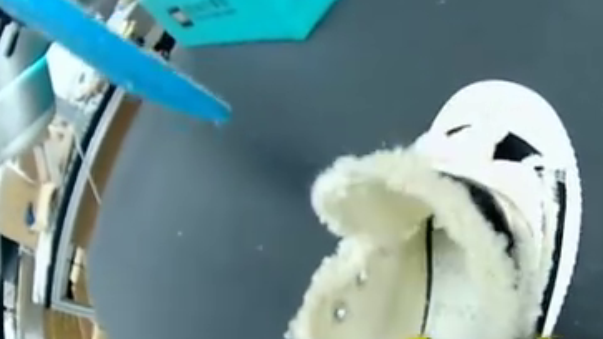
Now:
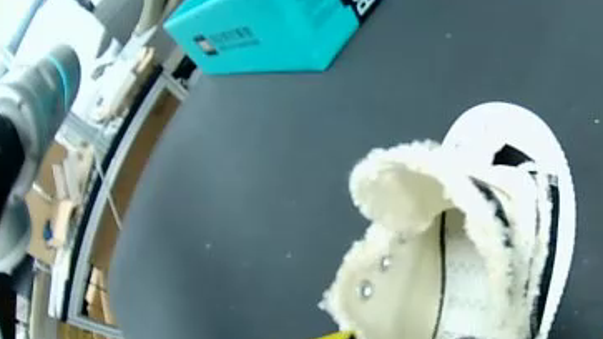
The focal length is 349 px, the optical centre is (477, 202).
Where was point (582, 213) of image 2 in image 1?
[587, 209]
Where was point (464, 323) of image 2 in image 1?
[452, 332]
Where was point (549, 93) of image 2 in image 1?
[551, 72]
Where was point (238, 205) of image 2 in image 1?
[212, 190]
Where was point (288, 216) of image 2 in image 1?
[262, 204]
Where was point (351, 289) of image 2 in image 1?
[321, 315]
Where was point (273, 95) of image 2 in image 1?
[249, 68]
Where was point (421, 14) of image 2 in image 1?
out of view
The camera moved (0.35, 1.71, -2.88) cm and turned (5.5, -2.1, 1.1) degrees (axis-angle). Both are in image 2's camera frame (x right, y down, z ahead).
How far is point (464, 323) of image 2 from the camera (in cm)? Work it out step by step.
Same point in image 1: (452, 332)
Lens distortion: too large to triangulate
Depth: about 21.1 cm
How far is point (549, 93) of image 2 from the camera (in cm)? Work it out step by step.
Same point in image 1: (551, 72)
Lens distortion: too large to triangulate
Depth: about 29.1 cm
